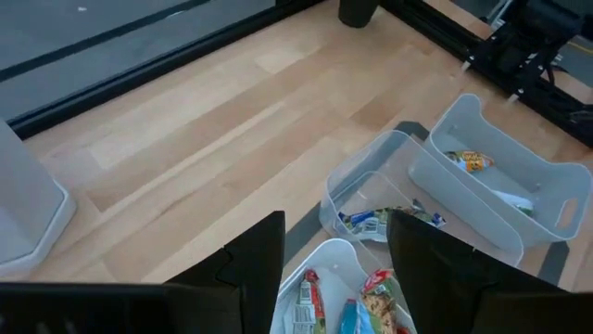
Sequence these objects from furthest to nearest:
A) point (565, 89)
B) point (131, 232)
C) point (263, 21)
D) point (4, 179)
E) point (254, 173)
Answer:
point (565, 89)
point (263, 21)
point (254, 173)
point (131, 232)
point (4, 179)

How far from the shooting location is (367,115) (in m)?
0.49

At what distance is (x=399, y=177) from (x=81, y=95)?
1.518 ft

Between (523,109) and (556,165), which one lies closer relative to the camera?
(556,165)

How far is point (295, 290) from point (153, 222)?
185 millimetres

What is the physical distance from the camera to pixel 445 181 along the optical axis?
380mm

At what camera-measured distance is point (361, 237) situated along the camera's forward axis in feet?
1.19

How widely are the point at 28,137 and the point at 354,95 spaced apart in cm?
46.9

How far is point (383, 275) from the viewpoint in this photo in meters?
0.29

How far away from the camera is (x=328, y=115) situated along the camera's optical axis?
18.91 inches

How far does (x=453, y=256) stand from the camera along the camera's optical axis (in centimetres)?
6.8

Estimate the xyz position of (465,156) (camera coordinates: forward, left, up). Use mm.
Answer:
(451, -252, 21)

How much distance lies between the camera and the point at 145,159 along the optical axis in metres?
0.39

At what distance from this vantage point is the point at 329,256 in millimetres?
318

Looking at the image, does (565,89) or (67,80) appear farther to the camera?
(67,80)

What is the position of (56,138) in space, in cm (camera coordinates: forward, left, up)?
(38.6, 31.7, 4.1)

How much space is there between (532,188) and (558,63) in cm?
40.0

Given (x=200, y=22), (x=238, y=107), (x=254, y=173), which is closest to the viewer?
(x=254, y=173)

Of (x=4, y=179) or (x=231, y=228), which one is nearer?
(x=4, y=179)

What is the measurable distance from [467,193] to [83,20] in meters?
2.23

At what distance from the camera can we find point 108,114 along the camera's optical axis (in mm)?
416

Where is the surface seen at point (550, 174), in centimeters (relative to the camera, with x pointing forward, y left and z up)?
(42.5, -36.1, -0.7)

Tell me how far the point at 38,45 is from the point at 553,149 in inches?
88.84
